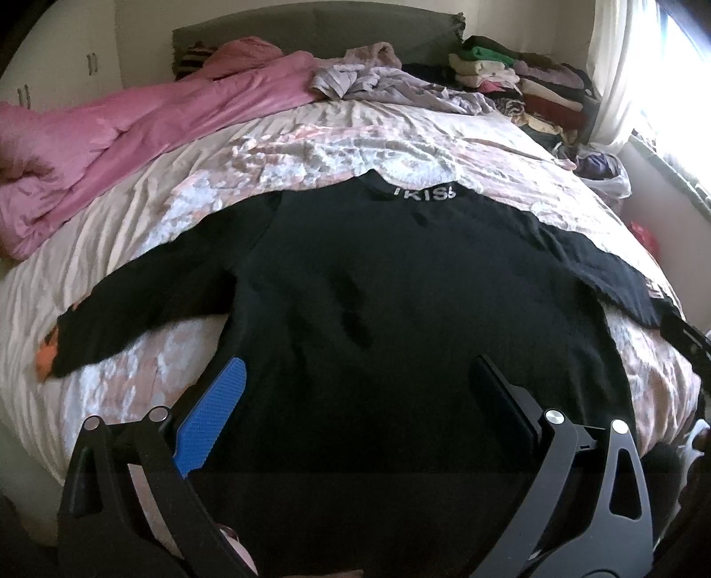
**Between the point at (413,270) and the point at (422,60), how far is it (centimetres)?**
Approximately 194.9 centimetres.

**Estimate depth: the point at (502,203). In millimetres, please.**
Approximately 356 millimetres.

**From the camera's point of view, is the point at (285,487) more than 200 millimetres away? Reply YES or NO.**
NO.

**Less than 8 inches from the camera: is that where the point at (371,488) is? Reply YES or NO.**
YES.

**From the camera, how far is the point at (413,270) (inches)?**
Approximately 10.4 inches.

